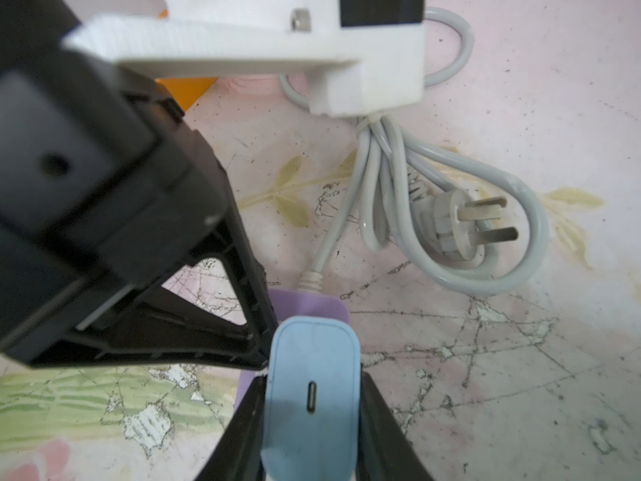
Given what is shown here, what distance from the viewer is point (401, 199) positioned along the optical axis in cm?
14.8

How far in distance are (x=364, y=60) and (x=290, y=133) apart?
0.127m

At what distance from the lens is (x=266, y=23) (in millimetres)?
71

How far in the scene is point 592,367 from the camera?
141mm

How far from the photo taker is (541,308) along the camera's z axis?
0.150 m

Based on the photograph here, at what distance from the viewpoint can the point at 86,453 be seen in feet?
0.489

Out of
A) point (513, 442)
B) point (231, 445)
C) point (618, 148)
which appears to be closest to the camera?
point (231, 445)

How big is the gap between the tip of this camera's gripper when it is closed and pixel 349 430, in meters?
0.021

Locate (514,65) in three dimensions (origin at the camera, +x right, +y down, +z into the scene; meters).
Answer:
(0.134, -0.114, 0.192)

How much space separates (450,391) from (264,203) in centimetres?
14.7

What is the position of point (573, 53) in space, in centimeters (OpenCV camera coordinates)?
(17.1, -11.8, 18.9)

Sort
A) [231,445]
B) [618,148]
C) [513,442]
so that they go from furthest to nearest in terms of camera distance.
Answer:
1. [618,148]
2. [513,442]
3. [231,445]

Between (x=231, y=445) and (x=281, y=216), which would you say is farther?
(x=281, y=216)

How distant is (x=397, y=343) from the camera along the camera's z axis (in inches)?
5.97

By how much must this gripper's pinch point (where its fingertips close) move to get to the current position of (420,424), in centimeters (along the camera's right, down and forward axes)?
(5.5, 3.7, 4.5)

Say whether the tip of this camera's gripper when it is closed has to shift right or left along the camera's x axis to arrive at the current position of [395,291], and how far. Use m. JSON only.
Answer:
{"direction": "right", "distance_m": 0.047}

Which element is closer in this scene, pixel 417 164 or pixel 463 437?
pixel 463 437

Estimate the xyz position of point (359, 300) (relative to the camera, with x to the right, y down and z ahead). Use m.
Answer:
(0.022, 0.032, 0.160)

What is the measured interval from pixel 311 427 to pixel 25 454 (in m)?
0.197

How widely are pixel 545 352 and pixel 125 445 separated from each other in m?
0.231

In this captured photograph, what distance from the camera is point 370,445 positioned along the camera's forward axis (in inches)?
2.72

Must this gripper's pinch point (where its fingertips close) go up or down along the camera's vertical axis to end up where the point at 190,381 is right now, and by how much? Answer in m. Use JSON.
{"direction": "down", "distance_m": 0.028}

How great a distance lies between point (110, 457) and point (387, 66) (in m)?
0.223

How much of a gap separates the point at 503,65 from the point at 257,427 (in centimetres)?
24.7

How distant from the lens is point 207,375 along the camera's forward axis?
156 mm

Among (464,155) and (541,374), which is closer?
(541,374)

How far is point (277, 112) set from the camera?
0.664ft
